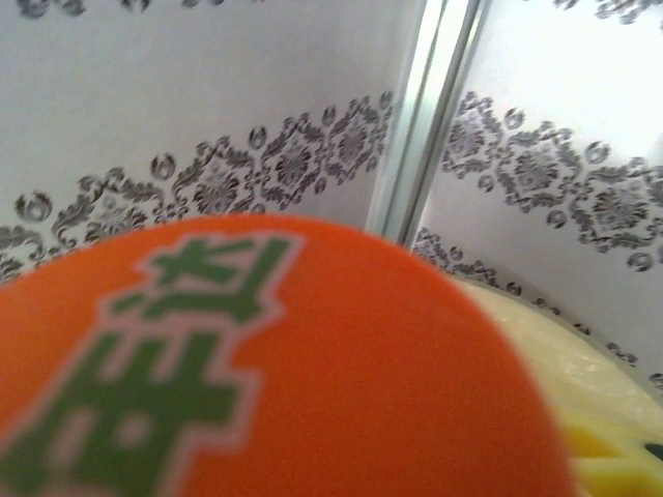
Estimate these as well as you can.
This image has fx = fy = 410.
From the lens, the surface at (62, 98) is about 0.16 m away.
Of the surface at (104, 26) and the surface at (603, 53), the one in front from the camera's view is the surface at (104, 26).
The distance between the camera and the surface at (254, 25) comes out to 0.20 m.
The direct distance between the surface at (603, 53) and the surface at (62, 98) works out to 0.29 m.
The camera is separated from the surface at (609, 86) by 0.25 m.
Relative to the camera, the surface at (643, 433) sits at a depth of 0.21 m.
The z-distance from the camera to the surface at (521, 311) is 0.25 m.
